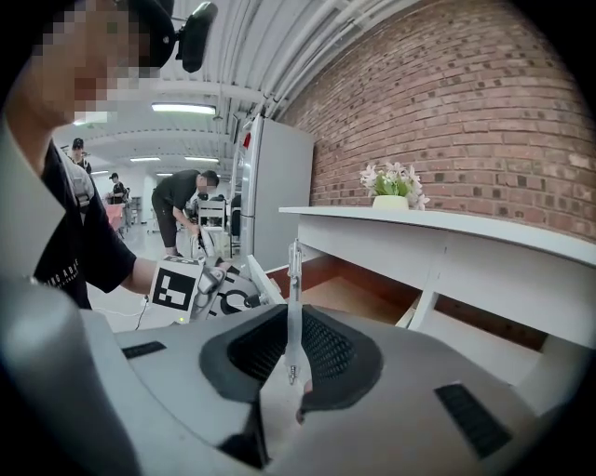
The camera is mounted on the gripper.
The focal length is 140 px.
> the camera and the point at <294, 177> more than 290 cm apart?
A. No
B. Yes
A
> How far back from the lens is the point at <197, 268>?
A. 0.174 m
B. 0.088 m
A
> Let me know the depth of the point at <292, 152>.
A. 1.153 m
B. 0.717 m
A
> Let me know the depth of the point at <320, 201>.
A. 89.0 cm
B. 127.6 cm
B
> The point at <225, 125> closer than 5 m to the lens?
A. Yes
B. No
A
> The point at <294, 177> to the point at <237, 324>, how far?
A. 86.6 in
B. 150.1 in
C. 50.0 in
C
